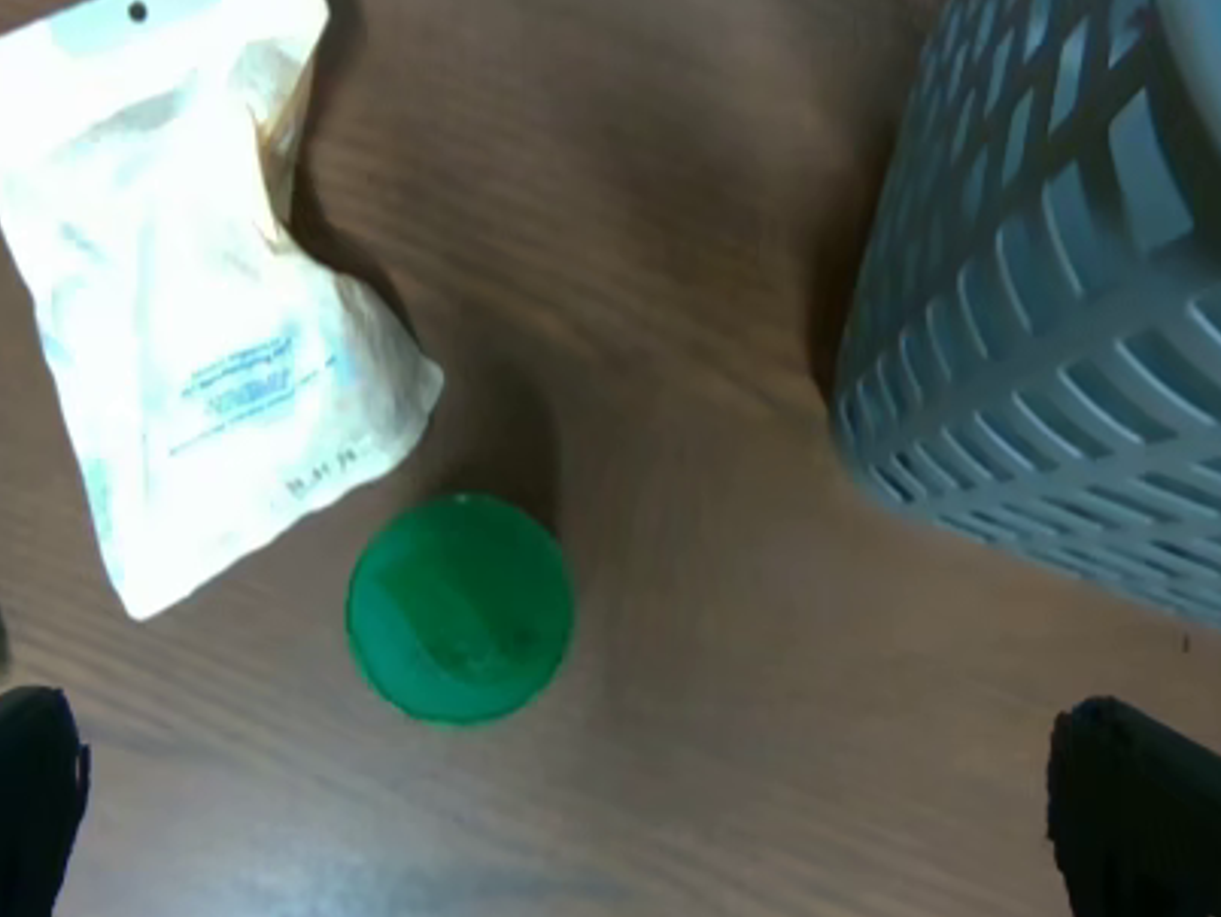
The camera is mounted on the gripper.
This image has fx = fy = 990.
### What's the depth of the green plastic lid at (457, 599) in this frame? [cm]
28.0 cm.

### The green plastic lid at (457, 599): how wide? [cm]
6.3 cm.

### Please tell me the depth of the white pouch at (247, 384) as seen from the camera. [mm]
334 mm.

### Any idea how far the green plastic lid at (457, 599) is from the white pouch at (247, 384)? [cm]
11.3 cm.

